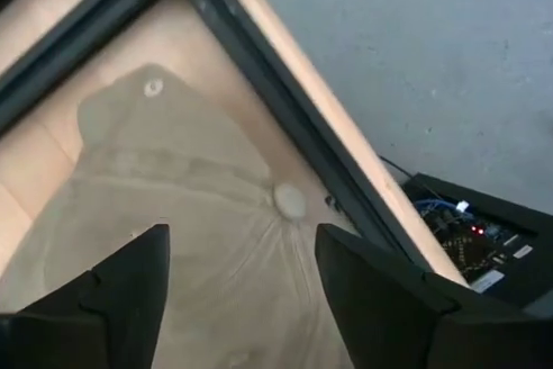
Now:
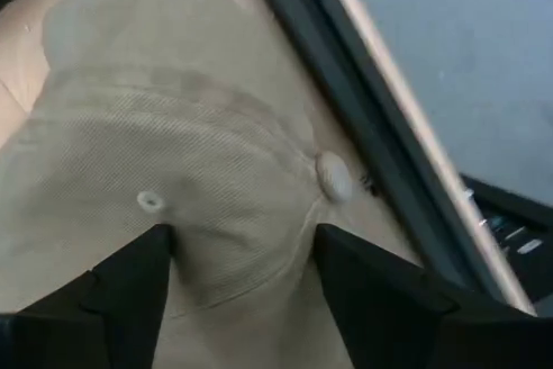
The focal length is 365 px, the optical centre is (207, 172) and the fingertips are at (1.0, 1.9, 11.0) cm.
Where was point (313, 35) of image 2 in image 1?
[277, 99]
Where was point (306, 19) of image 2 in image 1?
[271, 89]
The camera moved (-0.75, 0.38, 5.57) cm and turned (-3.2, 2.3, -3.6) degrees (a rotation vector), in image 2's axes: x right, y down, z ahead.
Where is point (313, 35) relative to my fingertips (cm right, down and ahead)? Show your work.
In image 1: (277, 99)
Lens distortion: small
Corrected for the turn = (277, 99) rotated by (3.2, -2.3, 3.6) degrees = (268, 82)
Disparity in y = 82 - 35 = 47 px
Pixels from centre = 82 - 172 = -90 px
Depth = (focal length * move down - pixels from centre * move ahead) / disparity = (365 * 0.38 - (-90) * 5.57) / 47 = (138.7 - (-501.3)) / 47 = 640 / 47 = 13.6 cm
Right of the camera = (x - centre x) * depth / focal length = (313 - 207) * 13.6 / 365 = 3.9 cm
Down from the camera = (y - centre y) * depth / focal length = (35 - 172) * 13.6 / 365 = -5.1 cm
From the fingertips = (right, down, depth) - fingertips = (3.9, -5.1, 13.6) - (1.0, 1.9, 11.0) = (2.9, -7.0, 2.6) cm
Between the fingers? no
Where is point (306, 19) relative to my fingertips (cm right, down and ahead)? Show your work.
In image 1: (271, 89)
Lens distortion: small
Corrected for the turn = (271, 89) rotated by (3.2, -2.3, 3.6) degrees = (263, 72)
Disparity in y = 72 - 19 = 53 px
Pixels from centre = 72 - 172 = -100 px
Depth = (focal length * move down - pixels from centre * move ahead) / disparity = (365 * 0.38 - (-100) * 5.57) / 53 = (138.7 - (-557)) / 53 = 695.7 / 53 = 13.1 cm
Right of the camera = (x - centre x) * depth / focal length = (306 - 207) * 13.1 / 365 = 3.6 cm
Down from the camera = (y - centre y) * depth / focal length = (19 - 172) * 13.1 / 365 = -5.5 cm
From the fingertips = (right, down, depth) - fingertips = (3.6, -5.5, 13.1) - (1.0, 1.9, 11.0) = (2.6, -7.4, 2.1) cm
Between the fingers? no
